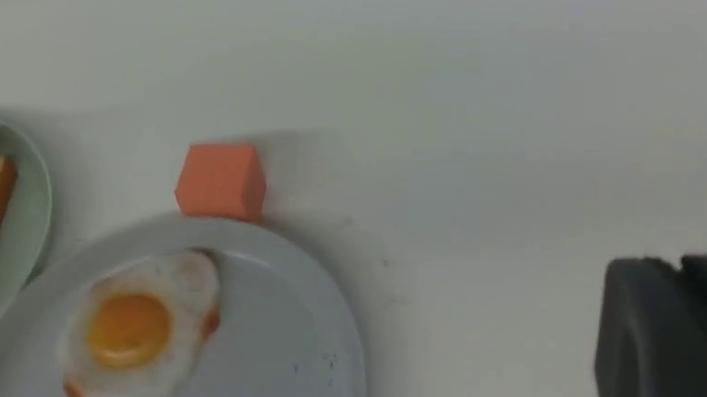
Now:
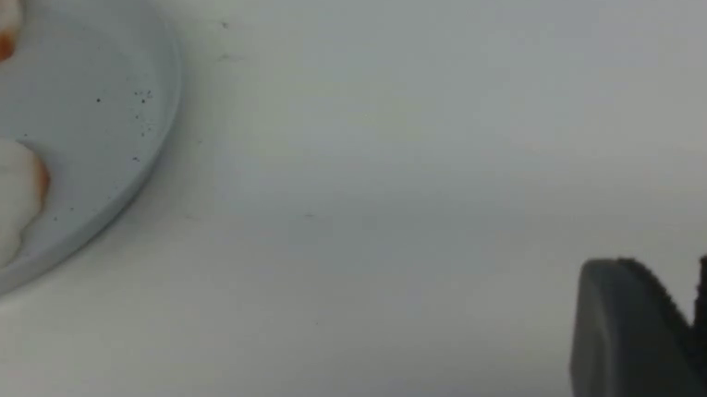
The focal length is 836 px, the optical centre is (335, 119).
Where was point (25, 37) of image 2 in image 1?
[225, 304]
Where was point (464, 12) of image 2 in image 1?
[599, 220]
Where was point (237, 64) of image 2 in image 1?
[404, 309]
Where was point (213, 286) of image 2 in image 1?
out of view
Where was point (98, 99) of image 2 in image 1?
[296, 368]
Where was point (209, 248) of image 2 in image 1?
out of view
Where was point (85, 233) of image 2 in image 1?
out of view
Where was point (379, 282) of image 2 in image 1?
out of view
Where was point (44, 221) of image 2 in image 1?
out of view
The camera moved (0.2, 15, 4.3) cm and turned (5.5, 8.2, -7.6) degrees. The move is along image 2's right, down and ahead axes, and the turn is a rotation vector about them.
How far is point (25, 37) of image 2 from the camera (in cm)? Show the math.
Same point in image 1: (225, 304)
Lens distortion: small
With the camera's turn undone = (225, 304) rotated by (-5.5, -8.2, 7.6) degrees = (65, 372)
Parallax in y = 372 - 37 = 335 px
Pixels from centre = 372 - 119 = 253 px
Depth = (focal length · move down - pixels from centre · move ahead) / parallax = (836 · 15 - 253 · 4.3) / 335 = (12540 - 1087.9) / 335 = 11452.1 / 335 = 34.2 cm
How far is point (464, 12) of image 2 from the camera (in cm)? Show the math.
Same point in image 1: (599, 220)
Lens distortion: small
With the camera's turn undone = (599, 220) rotated by (-5.5, -8.2, 7.6) degrees = (456, 324)
Parallax in y = 324 - 12 = 312 px
Pixels from centre = 324 - 119 = 205 px
Depth = (focal length · move down - pixels from centre · move ahead) / parallax = (836 · 15 - 205 · 4.3) / 312 = (12540 - 881.5) / 312 = 11658.5 / 312 = 37.4 cm
